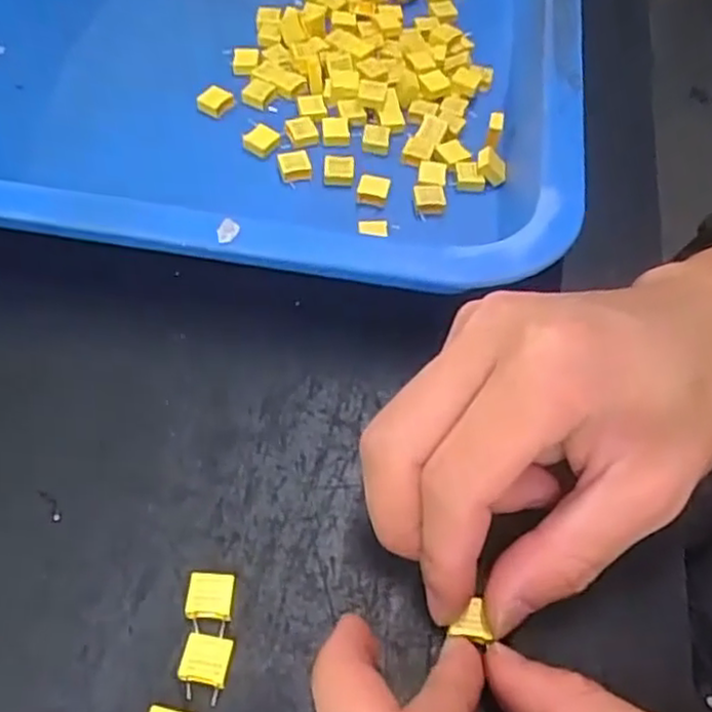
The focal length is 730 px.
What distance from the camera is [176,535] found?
0.756 feet

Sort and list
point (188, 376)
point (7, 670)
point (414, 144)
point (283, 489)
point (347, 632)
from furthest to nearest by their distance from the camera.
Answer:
1. point (414, 144)
2. point (188, 376)
3. point (283, 489)
4. point (7, 670)
5. point (347, 632)

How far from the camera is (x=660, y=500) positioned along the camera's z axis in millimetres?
206

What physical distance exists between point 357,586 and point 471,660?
0.138ft

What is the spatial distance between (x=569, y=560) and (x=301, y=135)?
0.721 ft

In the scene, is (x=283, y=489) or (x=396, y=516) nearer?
(x=396, y=516)

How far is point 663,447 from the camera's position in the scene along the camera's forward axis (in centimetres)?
20.4

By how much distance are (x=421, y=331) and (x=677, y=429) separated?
0.108m

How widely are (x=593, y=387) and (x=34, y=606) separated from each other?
172 millimetres

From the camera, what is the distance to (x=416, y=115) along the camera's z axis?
34.9 cm

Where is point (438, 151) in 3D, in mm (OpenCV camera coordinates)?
(37, -92, 334)

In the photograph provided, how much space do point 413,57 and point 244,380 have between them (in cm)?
19.4

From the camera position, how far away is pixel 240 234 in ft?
0.848

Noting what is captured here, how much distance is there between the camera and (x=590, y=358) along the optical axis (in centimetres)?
19.2

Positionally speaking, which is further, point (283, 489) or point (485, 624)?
point (283, 489)

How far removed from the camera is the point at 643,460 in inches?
8.07

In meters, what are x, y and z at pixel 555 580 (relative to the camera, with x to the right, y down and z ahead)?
(0.056, 0.063, 0.206)

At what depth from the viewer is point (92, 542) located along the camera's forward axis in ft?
0.743

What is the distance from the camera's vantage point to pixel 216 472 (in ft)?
0.803

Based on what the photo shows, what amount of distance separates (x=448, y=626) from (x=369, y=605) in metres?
0.024

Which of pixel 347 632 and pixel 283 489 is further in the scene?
pixel 283 489

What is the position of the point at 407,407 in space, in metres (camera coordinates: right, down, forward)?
(0.015, 0.015, 0.208)

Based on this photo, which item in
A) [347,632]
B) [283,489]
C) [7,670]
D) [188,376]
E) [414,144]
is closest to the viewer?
[347,632]
